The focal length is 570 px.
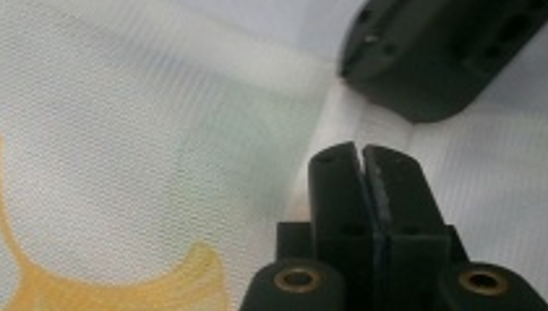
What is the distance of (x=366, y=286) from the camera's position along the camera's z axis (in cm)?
7.5

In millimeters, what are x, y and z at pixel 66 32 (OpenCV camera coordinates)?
(-44, -26, 129)

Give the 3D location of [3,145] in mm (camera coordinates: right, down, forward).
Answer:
(-53, -2, 117)

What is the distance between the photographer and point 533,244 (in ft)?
0.362

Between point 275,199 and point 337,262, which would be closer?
point 337,262

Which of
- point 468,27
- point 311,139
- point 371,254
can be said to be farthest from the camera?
point 311,139

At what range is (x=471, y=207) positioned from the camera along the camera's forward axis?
113mm

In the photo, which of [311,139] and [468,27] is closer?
[468,27]

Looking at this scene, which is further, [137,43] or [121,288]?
[137,43]

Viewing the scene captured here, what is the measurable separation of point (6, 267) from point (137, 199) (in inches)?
1.03

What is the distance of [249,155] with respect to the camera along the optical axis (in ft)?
0.387

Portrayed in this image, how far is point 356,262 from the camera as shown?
0.243 ft

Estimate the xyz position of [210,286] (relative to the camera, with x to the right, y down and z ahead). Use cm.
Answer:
(-1.2, 2.5, 10.6)

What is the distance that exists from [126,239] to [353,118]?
0.171 ft

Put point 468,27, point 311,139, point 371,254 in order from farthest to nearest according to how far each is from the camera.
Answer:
1. point 311,139
2. point 468,27
3. point 371,254

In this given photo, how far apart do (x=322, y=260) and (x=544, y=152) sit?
0.070 meters

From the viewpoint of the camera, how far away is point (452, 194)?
4.52 inches

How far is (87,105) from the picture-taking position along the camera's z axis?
12.2cm

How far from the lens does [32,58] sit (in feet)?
0.414

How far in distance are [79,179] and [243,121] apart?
0.035 m

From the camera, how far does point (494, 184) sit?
11.6cm

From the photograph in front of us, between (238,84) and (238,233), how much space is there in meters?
0.034

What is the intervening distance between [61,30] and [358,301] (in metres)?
0.091
